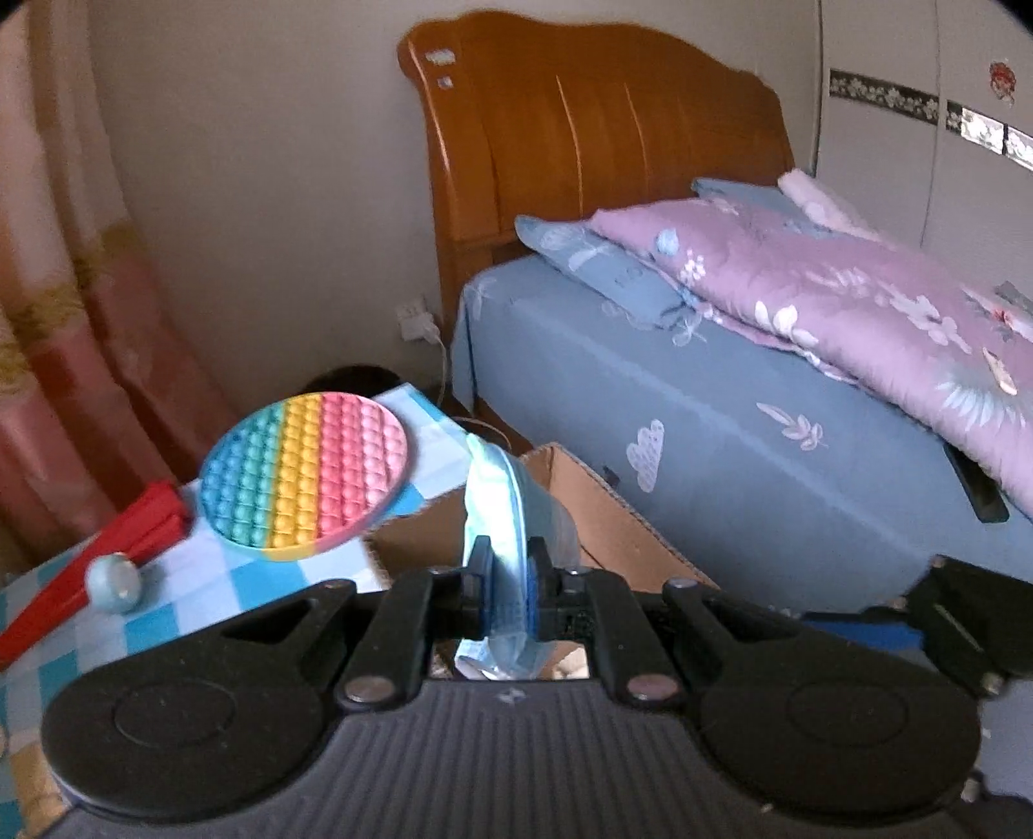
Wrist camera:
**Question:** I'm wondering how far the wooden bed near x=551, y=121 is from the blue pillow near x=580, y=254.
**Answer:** approx. 371 millimeters

